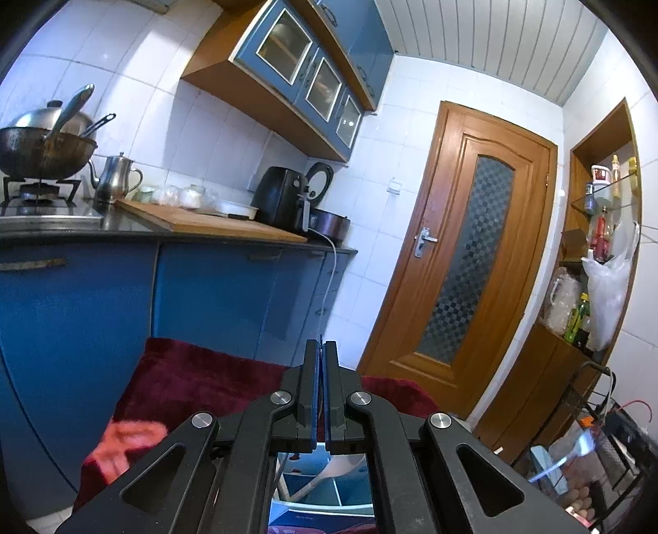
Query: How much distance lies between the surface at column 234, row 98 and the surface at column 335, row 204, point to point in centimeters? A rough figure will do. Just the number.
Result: 93
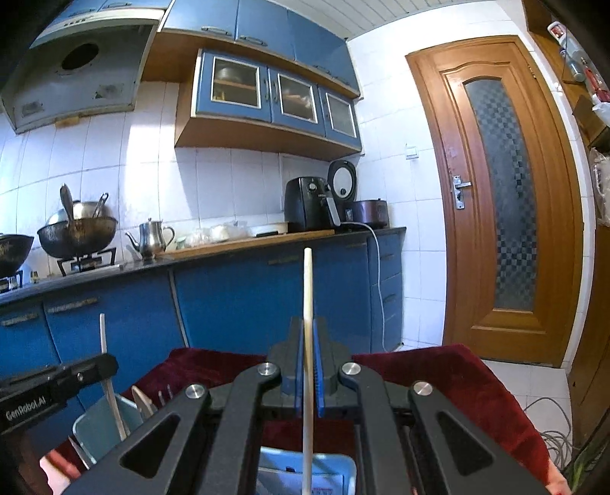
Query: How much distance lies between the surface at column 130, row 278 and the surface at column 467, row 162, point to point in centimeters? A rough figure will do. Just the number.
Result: 146
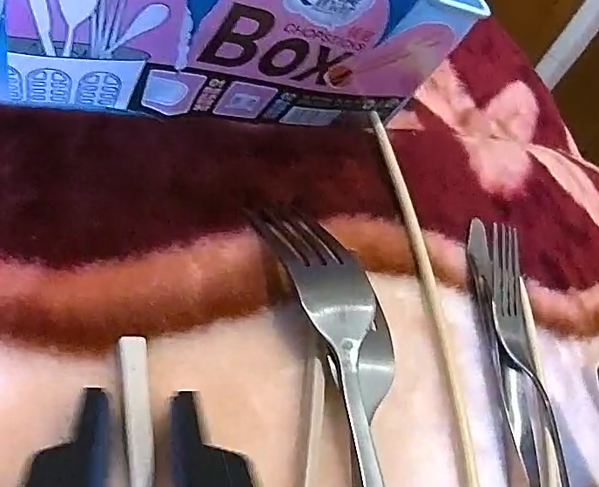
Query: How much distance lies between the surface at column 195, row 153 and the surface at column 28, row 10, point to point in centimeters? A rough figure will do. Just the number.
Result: 7
